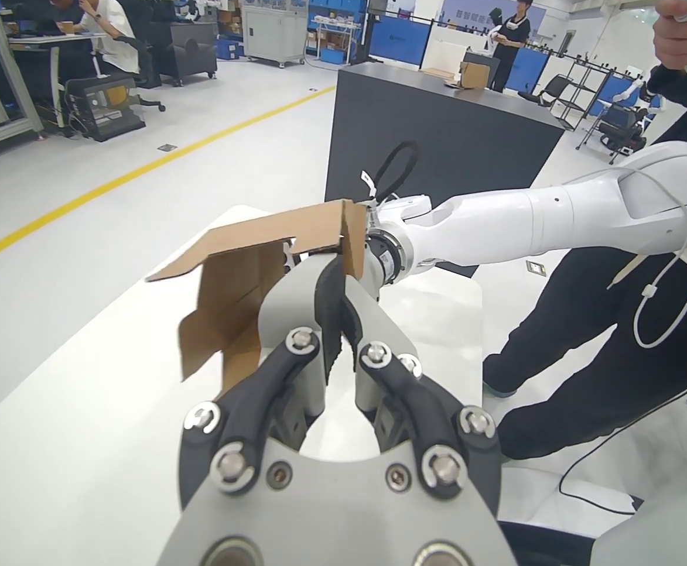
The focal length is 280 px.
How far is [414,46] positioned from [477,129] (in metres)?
6.665

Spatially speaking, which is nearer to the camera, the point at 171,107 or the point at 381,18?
the point at 171,107

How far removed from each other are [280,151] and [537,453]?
257.7 centimetres

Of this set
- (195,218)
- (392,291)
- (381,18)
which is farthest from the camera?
(381,18)

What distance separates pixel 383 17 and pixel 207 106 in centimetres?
503.0

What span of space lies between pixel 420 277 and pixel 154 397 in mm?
492

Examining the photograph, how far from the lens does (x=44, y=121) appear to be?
2031 mm

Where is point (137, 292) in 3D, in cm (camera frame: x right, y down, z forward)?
(-34.7, 1.7, 45.6)

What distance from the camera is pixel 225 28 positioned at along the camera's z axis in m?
5.470

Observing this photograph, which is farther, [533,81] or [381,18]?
[381,18]

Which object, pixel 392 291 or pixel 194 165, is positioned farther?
pixel 194 165

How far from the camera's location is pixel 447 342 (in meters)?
0.477

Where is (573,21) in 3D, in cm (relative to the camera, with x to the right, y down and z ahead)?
(433.4, -490.3, 468.3)

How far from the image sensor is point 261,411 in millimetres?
75

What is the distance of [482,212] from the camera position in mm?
321

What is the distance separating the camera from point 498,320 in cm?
146.4

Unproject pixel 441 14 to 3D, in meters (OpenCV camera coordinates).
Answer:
(1.937, -5.297, 5.185)

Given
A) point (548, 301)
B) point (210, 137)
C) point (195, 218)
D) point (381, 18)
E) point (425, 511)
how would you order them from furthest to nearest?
point (381, 18)
point (210, 137)
point (195, 218)
point (548, 301)
point (425, 511)

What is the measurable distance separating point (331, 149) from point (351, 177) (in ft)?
0.427

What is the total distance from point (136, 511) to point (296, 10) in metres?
6.665

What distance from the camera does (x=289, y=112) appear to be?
3.181 metres

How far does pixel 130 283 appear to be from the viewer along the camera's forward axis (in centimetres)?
124.8

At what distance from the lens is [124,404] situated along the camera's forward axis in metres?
0.343
